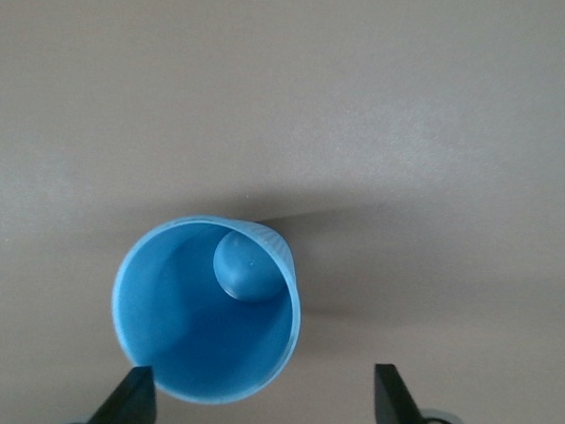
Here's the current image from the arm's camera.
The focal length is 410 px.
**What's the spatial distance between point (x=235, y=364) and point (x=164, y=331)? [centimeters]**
4.0 centimeters

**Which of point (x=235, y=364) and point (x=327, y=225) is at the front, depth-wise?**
point (x=235, y=364)

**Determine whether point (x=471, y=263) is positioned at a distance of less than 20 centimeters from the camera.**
nope

